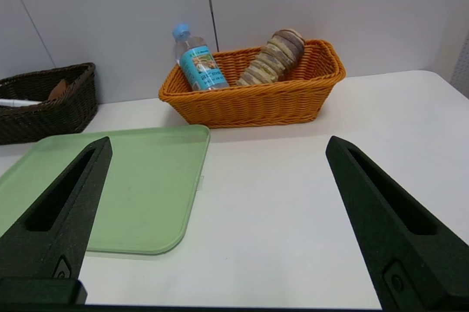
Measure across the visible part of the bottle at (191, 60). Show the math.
True span ~ 6.1 cm
Edge pixels: (180, 67), (209, 52)
Apparent span = sqrt((209 - 180)**2 + (67 - 52)**2) = 33 px
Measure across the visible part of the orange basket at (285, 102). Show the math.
True span ~ 26.8 cm
Edge pixels: (163, 100), (344, 76)
Apparent span = sqrt((344 - 163)**2 + (100 - 76)**2) = 183 px
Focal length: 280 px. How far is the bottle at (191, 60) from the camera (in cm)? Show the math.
Depth = focal length * true span / apparent span = 280 * 6.1 / 33 = 51.8 cm
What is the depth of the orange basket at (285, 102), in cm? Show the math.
Depth = focal length * true span / apparent span = 280 * 26.8 / 183 = 41.0 cm
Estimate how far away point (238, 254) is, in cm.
30.3
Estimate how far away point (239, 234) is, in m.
0.32
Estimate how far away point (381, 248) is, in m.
0.09
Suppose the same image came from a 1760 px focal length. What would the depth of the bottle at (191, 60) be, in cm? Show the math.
Depth = focal length * true span / apparent span = 1760 * 6.1 / 33 = 325.3 cm
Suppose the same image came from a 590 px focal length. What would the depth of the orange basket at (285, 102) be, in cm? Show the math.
Depth = focal length * true span / apparent span = 590 * 26.8 / 183 = 86.4 cm
